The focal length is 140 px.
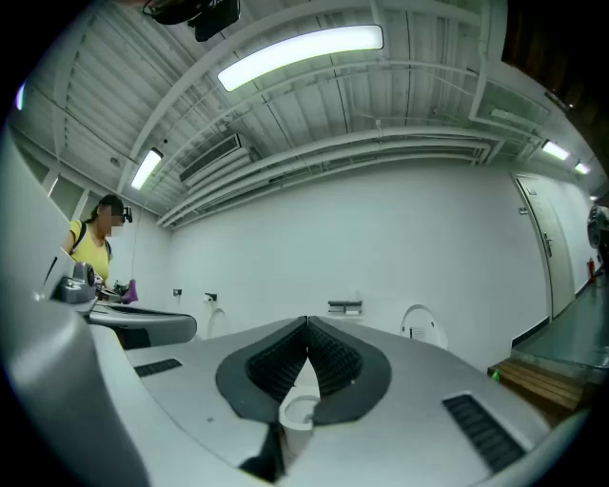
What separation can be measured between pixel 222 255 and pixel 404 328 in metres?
2.47

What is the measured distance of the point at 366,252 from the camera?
135.3cm

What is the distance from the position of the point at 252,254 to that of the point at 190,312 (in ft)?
5.43

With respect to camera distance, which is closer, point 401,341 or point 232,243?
point 401,341

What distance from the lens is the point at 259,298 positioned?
159.9 cm

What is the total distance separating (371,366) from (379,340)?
0.074ft

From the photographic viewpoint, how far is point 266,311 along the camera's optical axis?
151.8 cm

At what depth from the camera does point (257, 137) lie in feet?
5.10

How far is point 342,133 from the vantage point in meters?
1.53

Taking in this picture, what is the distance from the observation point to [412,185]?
139.4 cm

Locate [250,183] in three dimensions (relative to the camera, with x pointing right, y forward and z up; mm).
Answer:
(-769, 1835, 851)

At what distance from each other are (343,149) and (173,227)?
4.16 meters

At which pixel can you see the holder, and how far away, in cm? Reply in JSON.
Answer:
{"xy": [344, 308], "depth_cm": 120.9}

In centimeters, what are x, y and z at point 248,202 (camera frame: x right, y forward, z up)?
(-93.1, 219.6, 68.7)

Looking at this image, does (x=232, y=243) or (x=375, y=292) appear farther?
(x=232, y=243)

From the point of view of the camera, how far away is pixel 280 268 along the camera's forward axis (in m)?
1.62

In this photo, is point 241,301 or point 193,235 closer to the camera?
point 241,301

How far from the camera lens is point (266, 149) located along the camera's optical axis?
1.75 m
